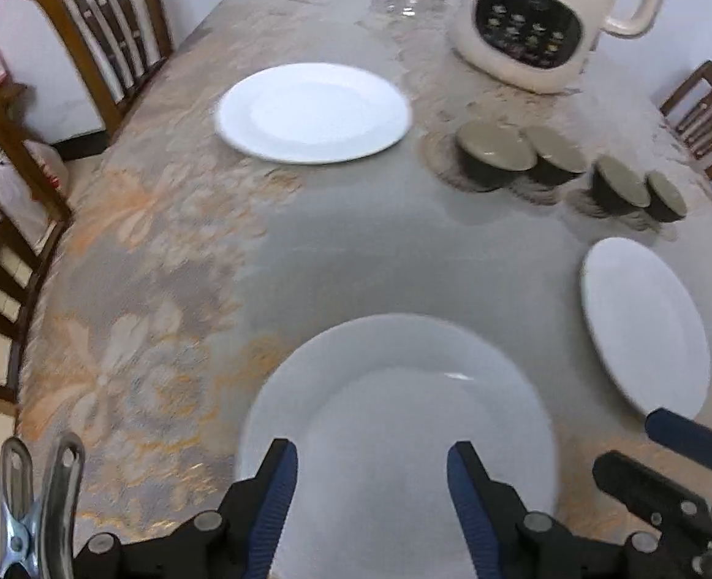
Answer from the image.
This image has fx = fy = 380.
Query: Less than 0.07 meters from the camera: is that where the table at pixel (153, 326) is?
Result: No.
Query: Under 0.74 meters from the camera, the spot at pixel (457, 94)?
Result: Yes.
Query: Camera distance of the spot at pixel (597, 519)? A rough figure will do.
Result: 0.15 meters.
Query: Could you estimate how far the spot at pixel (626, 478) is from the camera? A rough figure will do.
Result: 0.10 meters.
